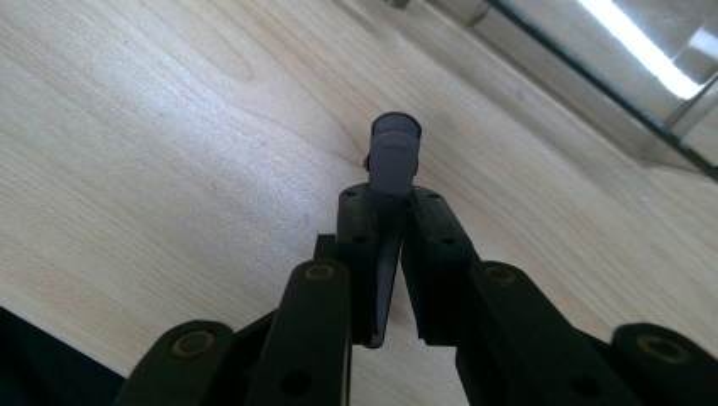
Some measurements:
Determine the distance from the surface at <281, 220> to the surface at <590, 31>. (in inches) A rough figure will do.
5 inches
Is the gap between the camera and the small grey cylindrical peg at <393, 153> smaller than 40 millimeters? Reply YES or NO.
NO
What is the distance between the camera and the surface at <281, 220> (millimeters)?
133 millimeters
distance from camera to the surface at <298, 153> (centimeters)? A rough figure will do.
13 centimeters
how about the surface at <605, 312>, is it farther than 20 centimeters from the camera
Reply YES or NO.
NO
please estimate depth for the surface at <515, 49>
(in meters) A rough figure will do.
0.12 meters
